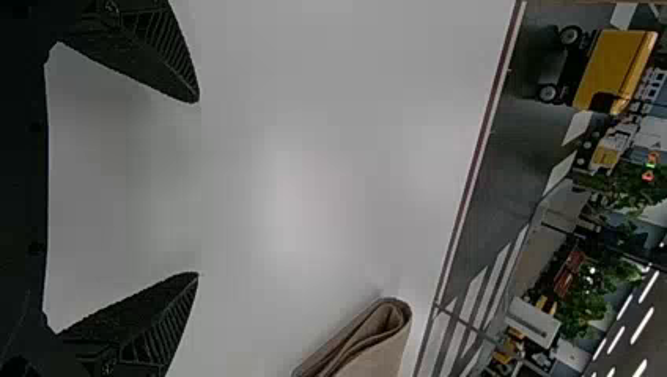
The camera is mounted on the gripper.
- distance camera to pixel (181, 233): 0.7 feet
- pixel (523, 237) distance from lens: 19.0 feet
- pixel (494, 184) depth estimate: 11.9 feet
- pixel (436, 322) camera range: 12.4 feet
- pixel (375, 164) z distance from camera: 1.2 feet
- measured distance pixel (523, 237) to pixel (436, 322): 9.7 feet
